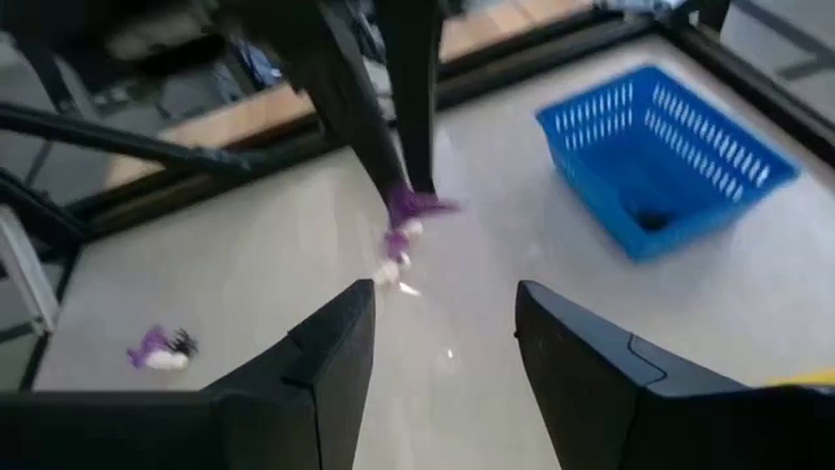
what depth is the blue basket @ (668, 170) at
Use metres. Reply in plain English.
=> The distance between the camera and the blue basket @ (668, 170) comes out to 0.358 m.
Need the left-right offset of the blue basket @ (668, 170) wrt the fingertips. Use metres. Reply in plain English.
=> The lateral shift required before the jaws line up with the blue basket @ (668, 170) is 0.205 m right.
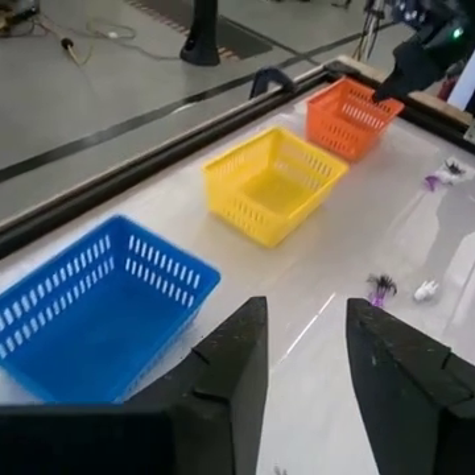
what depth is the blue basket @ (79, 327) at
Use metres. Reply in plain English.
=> The distance between the camera and the blue basket @ (79, 327) comes out to 0.351 m.
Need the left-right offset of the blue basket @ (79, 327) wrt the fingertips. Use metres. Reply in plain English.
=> The lateral shift required before the jaws line up with the blue basket @ (79, 327) is 0.168 m left.
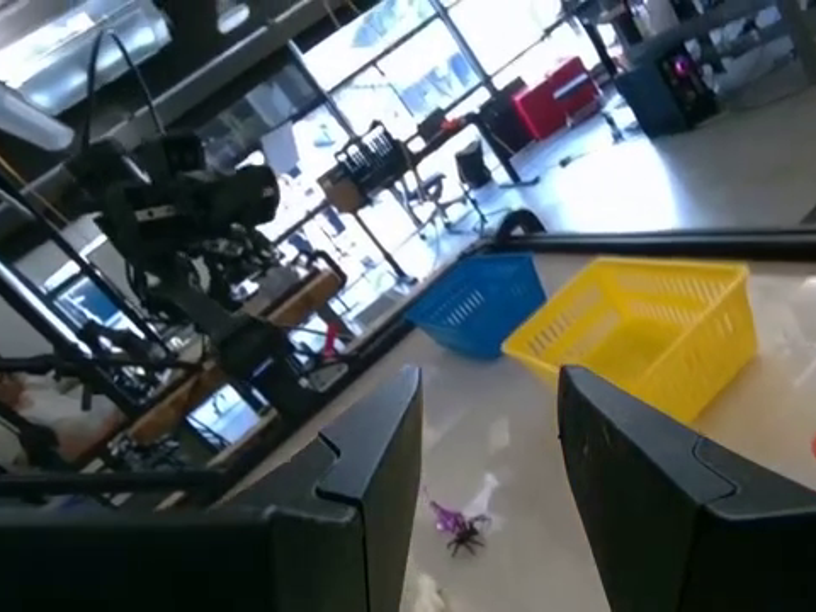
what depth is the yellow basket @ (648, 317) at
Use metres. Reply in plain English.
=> The distance between the camera and the yellow basket @ (648, 317) comes out to 0.420 m.
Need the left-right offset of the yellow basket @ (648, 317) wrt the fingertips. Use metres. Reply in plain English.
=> The lateral shift required before the jaws line up with the yellow basket @ (648, 317) is 0.140 m right.
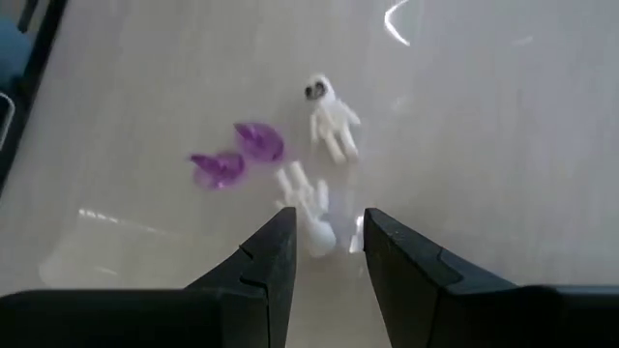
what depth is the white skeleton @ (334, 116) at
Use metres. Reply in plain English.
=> The distance between the camera and the white skeleton @ (334, 116) comes out to 0.119 m.
